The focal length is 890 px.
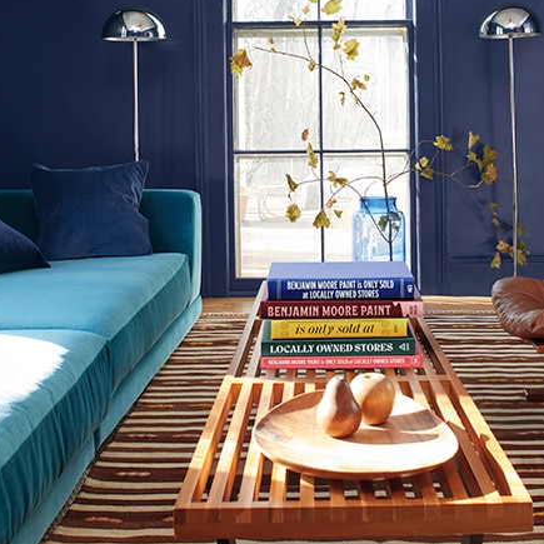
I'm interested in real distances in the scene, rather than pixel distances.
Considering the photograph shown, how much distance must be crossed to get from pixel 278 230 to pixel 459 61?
58.4 inches

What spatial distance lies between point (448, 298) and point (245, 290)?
1222 mm

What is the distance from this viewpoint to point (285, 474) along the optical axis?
4.21 feet

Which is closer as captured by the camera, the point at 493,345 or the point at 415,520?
the point at 415,520

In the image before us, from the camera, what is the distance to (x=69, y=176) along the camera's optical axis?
4100 mm

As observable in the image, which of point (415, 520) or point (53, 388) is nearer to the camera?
point (415, 520)

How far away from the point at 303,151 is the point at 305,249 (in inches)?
23.5

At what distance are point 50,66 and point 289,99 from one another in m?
1.43

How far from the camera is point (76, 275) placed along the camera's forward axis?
10.6 ft

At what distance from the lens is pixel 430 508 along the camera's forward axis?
1164 mm

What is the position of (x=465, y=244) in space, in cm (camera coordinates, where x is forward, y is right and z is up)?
(527, 116, 16)

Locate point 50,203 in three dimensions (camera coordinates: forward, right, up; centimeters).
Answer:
(402, -98, 31)

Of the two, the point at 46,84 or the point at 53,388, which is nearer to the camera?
the point at 53,388

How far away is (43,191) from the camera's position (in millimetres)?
4060

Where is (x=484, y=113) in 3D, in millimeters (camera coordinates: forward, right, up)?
(5233, 1263, 943)

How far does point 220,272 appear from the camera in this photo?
212 inches

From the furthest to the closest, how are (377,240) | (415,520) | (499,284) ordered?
(377,240), (499,284), (415,520)

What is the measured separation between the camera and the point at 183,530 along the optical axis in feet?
3.84

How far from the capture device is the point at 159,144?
210 inches

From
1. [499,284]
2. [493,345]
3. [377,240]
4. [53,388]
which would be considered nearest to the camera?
[53,388]

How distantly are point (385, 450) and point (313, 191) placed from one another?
4178mm

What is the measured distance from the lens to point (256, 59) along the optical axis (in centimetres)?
544

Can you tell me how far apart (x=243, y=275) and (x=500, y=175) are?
5.48 ft
